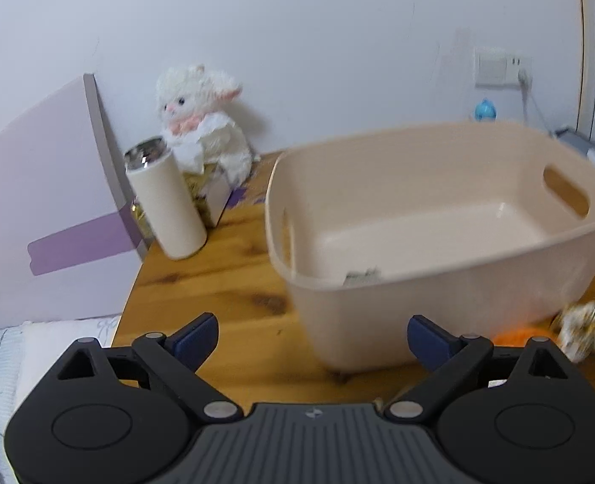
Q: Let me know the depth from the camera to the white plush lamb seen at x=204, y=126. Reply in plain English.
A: Its depth is about 46.0 centimeters.
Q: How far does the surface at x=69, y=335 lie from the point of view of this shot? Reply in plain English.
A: Roughly 65.9 centimeters.
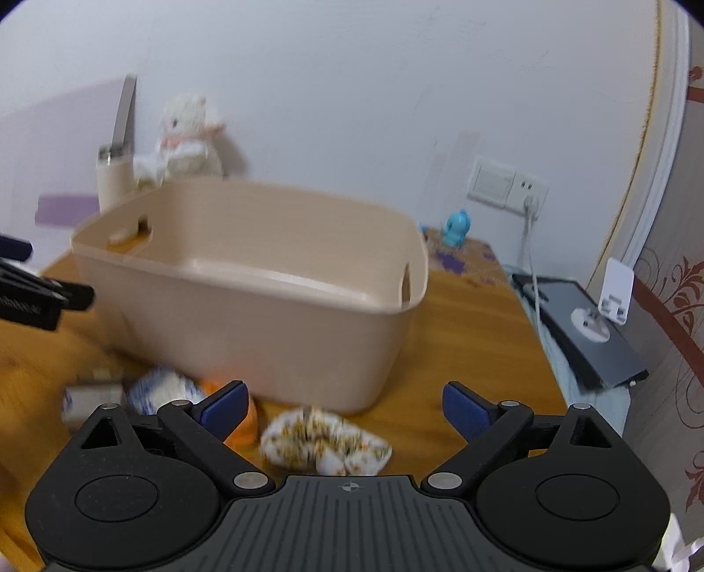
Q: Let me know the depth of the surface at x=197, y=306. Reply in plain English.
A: Its depth is about 19.1 centimeters.
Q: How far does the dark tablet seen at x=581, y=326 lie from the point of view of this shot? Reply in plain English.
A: Roughly 50.7 centimeters.
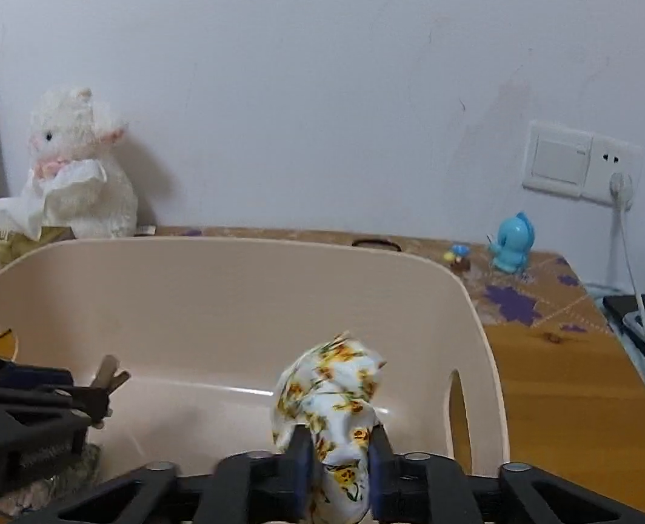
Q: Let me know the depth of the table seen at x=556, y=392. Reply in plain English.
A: Its depth is about 32.1 centimeters.
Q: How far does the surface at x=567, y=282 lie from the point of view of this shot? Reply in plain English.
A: Roughly 49.3 centimeters.
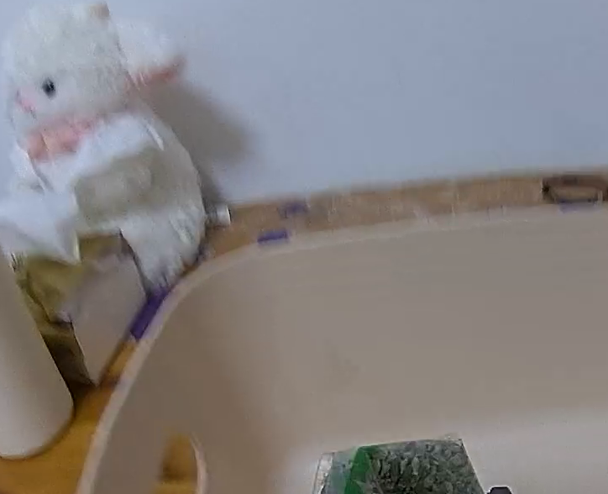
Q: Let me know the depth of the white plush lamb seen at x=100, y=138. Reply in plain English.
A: Its depth is about 43.1 centimeters.
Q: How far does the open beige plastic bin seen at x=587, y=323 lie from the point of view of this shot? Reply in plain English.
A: Roughly 25.1 centimeters.
